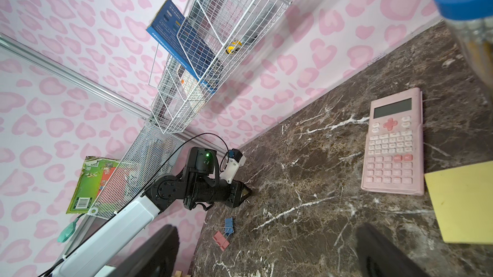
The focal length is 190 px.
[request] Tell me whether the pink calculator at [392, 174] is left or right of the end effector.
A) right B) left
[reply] A
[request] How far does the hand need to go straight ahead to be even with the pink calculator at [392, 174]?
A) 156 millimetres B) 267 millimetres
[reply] A
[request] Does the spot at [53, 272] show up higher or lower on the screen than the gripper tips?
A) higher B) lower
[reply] B
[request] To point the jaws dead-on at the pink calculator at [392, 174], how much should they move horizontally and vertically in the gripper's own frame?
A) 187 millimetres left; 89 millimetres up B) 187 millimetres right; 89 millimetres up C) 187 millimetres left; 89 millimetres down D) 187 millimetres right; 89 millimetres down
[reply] D
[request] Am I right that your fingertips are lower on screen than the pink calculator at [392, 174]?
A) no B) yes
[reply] B
